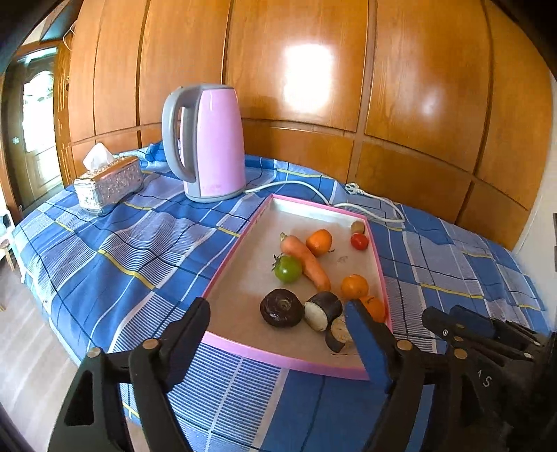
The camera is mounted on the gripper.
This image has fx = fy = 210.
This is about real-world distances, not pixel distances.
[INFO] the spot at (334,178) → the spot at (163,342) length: 56.7cm
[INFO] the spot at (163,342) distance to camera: 6.9cm
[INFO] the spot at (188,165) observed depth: 36.8cm
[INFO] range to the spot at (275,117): 50.1cm
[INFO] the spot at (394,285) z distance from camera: 27.5cm
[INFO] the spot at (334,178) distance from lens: 55.4cm
